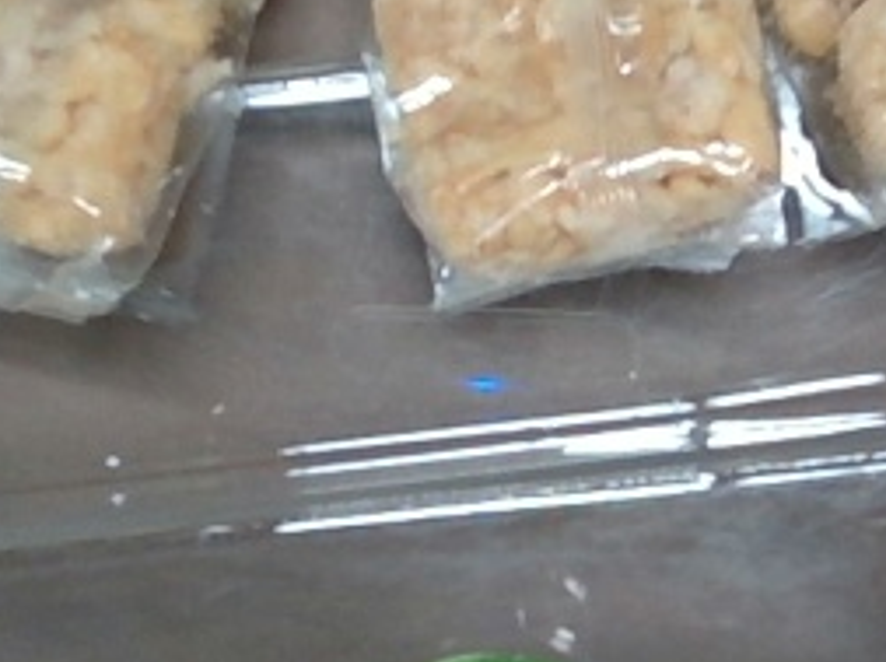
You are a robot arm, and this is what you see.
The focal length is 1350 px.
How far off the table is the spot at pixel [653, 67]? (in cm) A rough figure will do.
Around 5 centimeters.

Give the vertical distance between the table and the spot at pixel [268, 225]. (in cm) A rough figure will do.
Around 0 centimeters.

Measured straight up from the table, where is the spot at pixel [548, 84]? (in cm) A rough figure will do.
Around 4 centimeters.

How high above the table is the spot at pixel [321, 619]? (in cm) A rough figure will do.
Around 0 centimeters.

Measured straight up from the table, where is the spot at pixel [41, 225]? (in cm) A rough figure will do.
Around 6 centimeters.

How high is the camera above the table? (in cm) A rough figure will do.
Around 29 centimeters.

